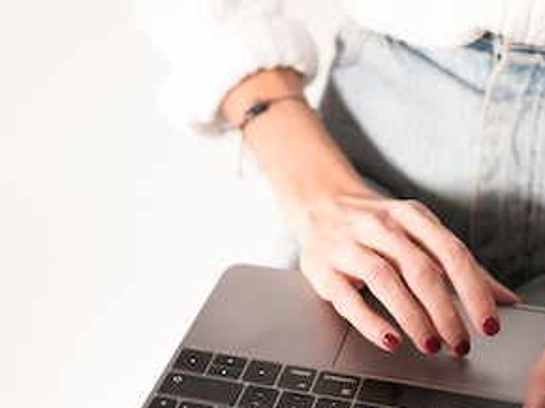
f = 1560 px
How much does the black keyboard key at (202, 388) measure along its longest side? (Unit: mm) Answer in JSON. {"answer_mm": 38}
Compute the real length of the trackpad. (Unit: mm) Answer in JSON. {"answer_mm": 105}
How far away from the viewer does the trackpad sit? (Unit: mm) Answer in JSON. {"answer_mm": 779}
